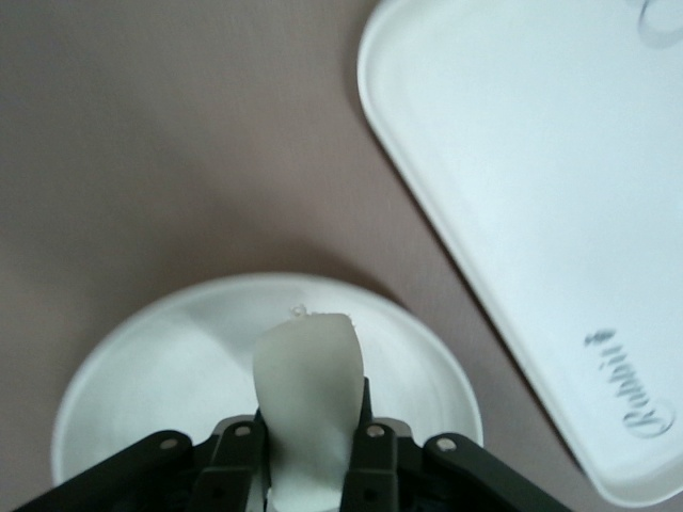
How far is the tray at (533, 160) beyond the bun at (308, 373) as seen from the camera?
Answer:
Measured from the camera, the tray at (533, 160) sits behind the bun at (308, 373) by 0.066 m.
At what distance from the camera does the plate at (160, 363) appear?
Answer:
From the look of it, the plate at (160, 363) is 0.176 m from the camera.
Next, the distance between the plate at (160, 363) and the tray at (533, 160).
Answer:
In the real scene, the plate at (160, 363) and the tray at (533, 160) are separated by 0.187 m, point to point.
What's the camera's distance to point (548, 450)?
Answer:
In this image, the depth of point (548, 450) is roughly 0.237 m.
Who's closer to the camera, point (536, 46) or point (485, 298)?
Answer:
Of point (536, 46) and point (485, 298), the camera is closer to point (536, 46).
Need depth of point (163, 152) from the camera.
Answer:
The z-distance from the camera to point (163, 152) is 0.175 m.
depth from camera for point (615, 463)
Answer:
From the viewpoint of this photo, point (615, 463) is 0.242 m away.
